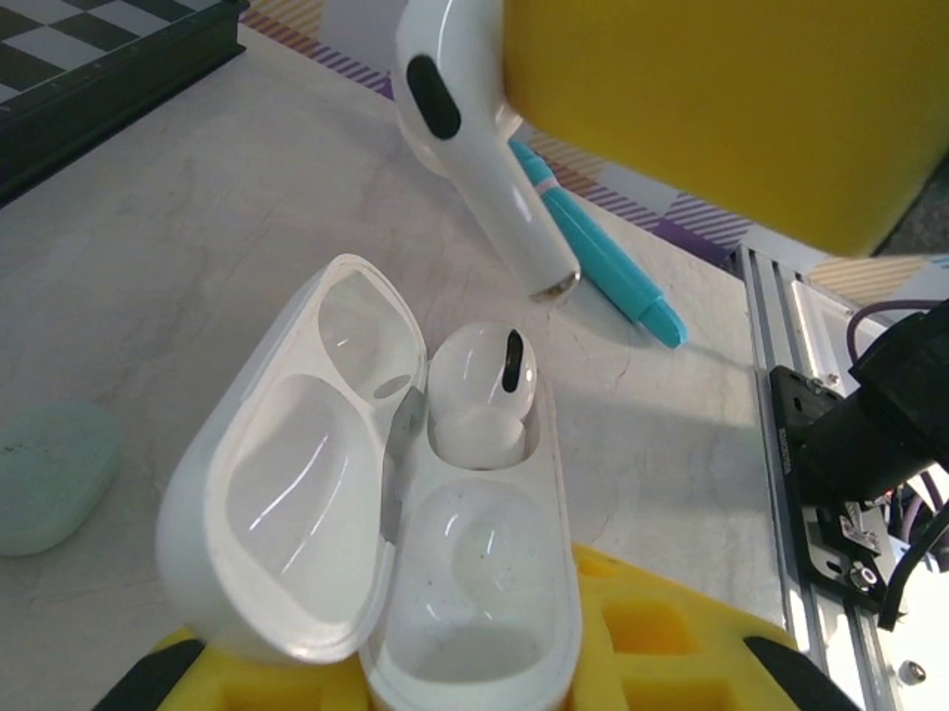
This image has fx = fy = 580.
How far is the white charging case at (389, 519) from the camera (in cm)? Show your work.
Physical size ≈ 4.1 cm
Opposite edges: (218, 405), (578, 645)
Size in the image = √((578 - 218)² + (645 - 405)²) = 433 px
Distance from the camera = focal length × physical size / size in the image = 580 × 4.1 / 433 = 5.5 cm
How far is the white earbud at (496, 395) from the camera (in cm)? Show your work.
Physical size ≈ 1.4 cm
Opposite edges: (429, 395), (534, 395)
Size in the image = 534 - 429 = 105 px
Distance from the camera = focal length × physical size / size in the image = 580 × 1.4 / 105 = 7.7 cm
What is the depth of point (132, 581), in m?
0.221
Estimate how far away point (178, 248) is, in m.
0.346
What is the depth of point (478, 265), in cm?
44.2
